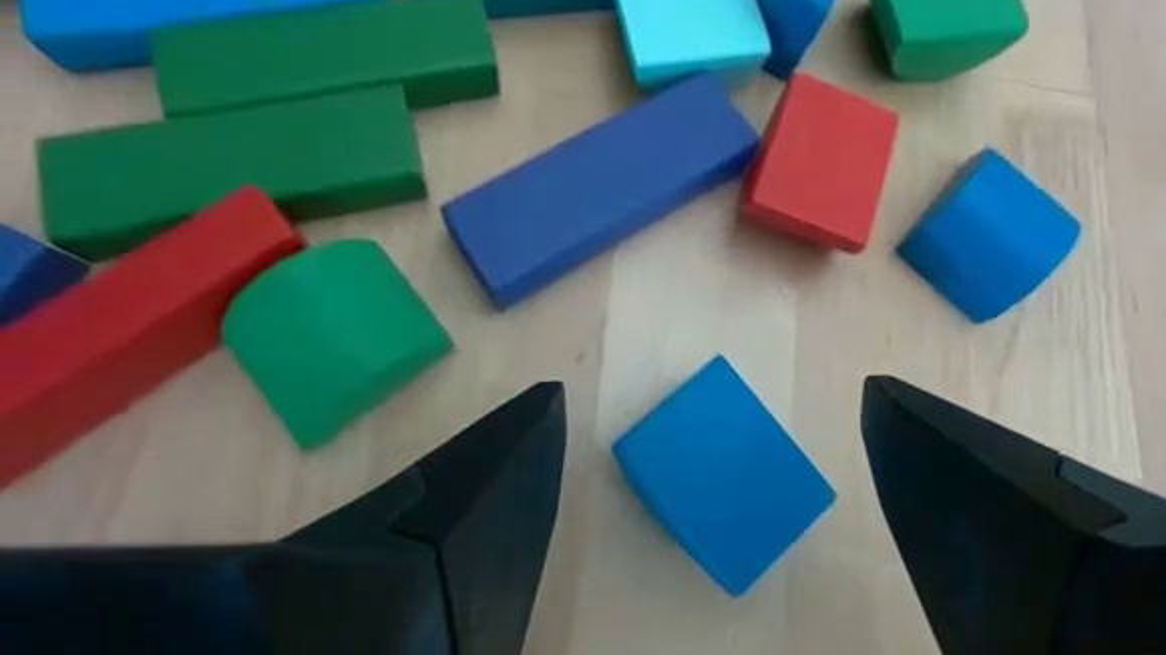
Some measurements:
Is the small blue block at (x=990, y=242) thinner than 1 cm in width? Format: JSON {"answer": false}
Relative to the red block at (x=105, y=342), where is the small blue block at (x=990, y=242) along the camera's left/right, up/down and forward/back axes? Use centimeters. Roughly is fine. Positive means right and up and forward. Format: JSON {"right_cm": 18, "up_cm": 2, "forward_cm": 4}
